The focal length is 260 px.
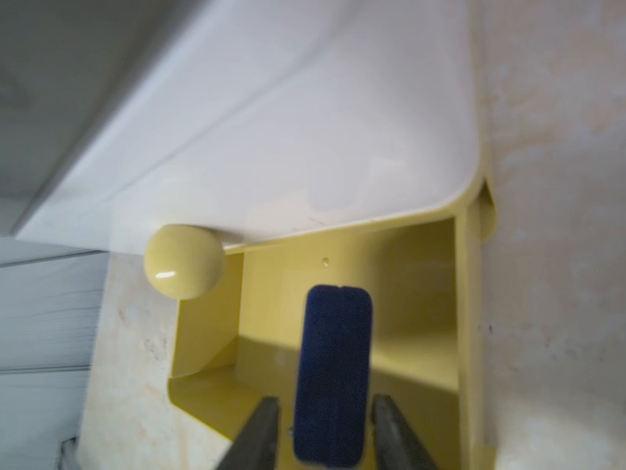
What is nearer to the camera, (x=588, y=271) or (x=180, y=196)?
(x=180, y=196)

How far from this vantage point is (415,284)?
0.146m

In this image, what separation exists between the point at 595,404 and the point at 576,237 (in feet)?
0.210

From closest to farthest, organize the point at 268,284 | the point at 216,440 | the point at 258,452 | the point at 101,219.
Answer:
the point at 258,452 → the point at 101,219 → the point at 268,284 → the point at 216,440

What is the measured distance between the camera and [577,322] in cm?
10.5

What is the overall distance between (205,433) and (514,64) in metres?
0.361

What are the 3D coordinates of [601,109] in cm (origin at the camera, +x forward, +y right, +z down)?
(11.3, 12.9, -5.2)

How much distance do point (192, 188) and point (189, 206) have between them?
0.016 meters

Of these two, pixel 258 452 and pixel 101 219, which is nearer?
pixel 258 452

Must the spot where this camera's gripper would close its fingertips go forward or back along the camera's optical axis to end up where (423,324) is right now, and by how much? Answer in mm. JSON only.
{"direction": "forward", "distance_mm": 47}

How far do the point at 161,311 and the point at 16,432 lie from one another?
1.442 feet

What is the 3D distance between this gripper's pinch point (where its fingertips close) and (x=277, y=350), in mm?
117

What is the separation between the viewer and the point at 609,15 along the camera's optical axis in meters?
0.118

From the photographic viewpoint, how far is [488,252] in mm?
132

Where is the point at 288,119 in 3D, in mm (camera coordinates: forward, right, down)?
(45, -4, -18)

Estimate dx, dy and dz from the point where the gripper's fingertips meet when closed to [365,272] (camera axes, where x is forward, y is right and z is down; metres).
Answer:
(0.075, 0.028, -0.033)

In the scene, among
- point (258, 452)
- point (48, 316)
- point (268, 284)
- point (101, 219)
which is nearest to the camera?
point (258, 452)

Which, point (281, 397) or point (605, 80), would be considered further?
point (281, 397)

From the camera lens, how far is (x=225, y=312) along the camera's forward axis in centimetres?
22.3

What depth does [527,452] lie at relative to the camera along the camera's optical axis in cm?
10.7

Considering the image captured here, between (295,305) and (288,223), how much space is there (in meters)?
0.111

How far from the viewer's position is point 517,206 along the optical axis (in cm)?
12.7

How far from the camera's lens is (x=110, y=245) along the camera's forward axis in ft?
0.458

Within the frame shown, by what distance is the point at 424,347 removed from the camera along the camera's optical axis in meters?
0.137

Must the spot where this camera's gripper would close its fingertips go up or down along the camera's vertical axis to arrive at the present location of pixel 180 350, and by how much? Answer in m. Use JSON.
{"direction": "down", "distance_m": 0.024}

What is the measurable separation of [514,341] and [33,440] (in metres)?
0.799

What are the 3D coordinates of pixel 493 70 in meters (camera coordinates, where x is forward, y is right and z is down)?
(0.146, 0.101, -0.085)
